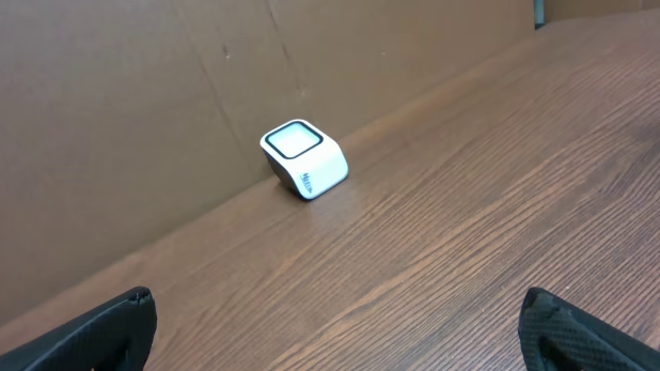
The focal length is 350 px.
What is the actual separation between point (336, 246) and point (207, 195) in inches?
12.45

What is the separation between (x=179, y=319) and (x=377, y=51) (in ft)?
1.913

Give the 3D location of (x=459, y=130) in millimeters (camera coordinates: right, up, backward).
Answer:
(208, 87, -556)

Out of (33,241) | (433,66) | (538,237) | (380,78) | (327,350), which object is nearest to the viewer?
(327,350)

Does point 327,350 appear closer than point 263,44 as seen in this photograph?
Yes

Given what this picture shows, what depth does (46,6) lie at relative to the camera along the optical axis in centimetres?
45.6

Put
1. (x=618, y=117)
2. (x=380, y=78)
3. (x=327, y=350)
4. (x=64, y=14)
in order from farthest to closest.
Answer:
(x=380, y=78)
(x=64, y=14)
(x=618, y=117)
(x=327, y=350)

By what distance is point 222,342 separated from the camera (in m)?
0.340

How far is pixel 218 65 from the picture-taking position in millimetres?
571

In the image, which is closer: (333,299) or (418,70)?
(333,299)

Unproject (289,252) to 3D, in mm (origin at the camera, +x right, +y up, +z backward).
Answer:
(-50, -83, -429)

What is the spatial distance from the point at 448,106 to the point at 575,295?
0.465 meters

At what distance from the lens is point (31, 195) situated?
0.507 metres

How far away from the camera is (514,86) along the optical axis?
0.632 meters

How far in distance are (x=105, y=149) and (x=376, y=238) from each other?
1.438ft

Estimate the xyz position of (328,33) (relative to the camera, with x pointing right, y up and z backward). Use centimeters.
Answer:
(-0.3, 28.1, -64.1)

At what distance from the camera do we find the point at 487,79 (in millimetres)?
705

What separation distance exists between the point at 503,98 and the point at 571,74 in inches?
4.79

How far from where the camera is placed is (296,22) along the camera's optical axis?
1.998ft

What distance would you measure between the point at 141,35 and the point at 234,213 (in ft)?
0.992

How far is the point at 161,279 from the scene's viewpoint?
47.7 cm

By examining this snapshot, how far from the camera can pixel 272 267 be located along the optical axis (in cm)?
41.6
